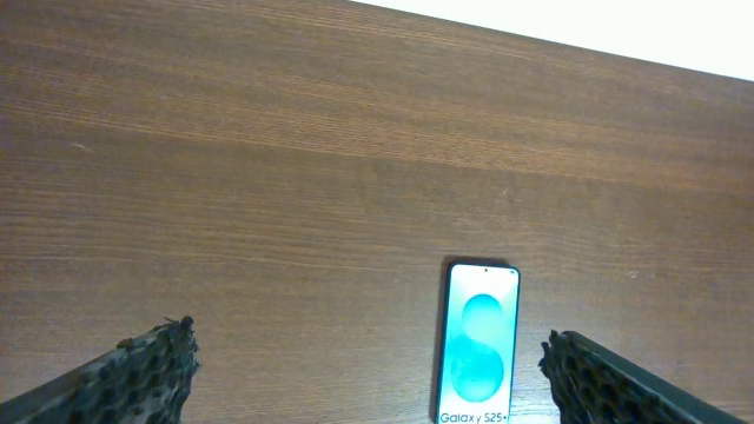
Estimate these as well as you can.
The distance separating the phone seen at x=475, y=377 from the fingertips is 12.1 inches.
